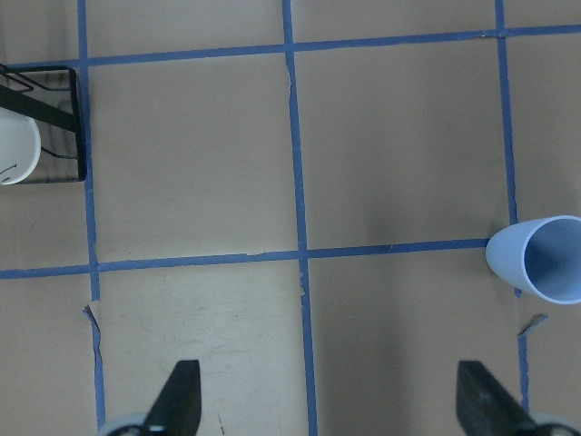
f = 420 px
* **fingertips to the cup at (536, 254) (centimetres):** 40.6
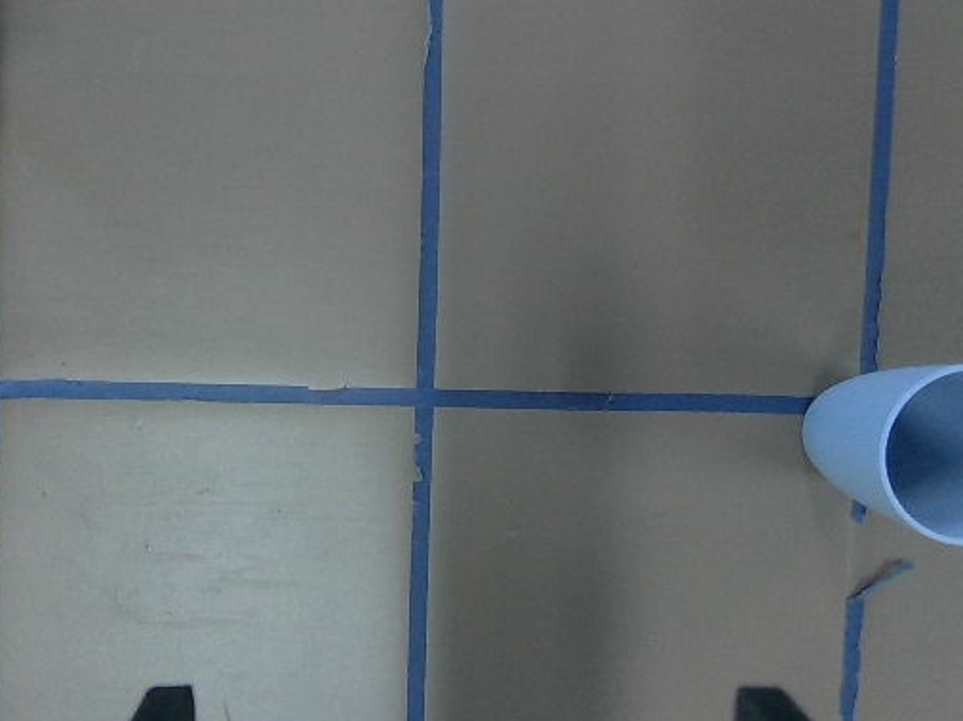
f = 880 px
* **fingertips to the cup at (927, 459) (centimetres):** 40.7
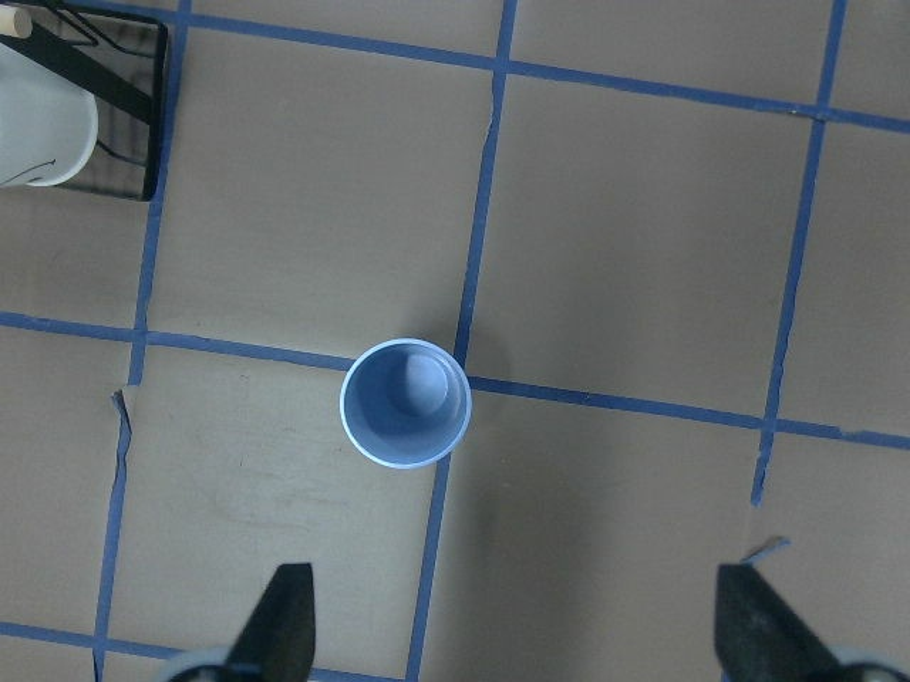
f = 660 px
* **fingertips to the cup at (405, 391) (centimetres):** 34.2
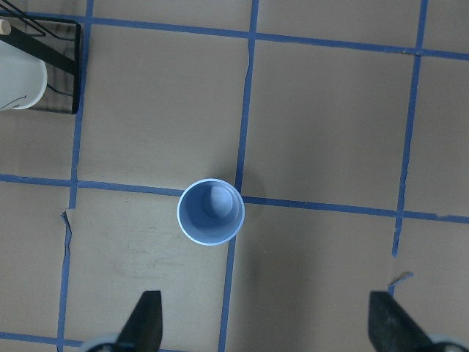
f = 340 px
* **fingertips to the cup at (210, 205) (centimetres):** 34.2
